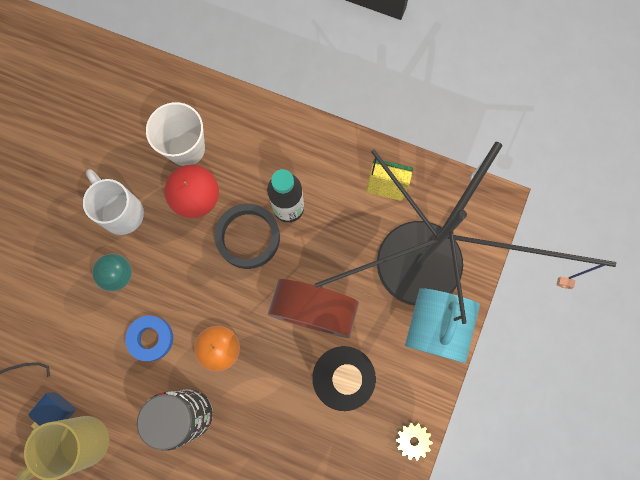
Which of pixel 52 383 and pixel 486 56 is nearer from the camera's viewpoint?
pixel 52 383

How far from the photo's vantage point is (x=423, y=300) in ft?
2.559

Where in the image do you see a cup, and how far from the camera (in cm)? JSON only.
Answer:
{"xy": [177, 133], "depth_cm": 99.7}

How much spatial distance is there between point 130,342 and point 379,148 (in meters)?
0.486

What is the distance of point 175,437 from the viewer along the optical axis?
0.762 meters

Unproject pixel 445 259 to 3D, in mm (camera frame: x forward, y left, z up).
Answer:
(943, -191, -30)

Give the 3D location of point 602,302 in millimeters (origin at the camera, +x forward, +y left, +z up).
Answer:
(1839, -837, -185)

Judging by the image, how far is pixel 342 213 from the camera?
3.197 feet

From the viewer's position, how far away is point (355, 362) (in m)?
0.707

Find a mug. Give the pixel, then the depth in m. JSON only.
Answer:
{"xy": [61, 448], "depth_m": 0.901}

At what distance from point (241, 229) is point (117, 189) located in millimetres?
198

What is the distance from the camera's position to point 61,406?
0.878m

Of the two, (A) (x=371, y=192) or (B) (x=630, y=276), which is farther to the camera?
(B) (x=630, y=276)

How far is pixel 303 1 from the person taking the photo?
205.5cm

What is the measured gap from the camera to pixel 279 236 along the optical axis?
3.140 feet

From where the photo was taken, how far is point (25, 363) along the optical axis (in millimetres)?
927

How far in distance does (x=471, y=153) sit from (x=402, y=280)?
111.2cm

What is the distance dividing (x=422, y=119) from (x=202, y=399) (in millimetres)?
1341
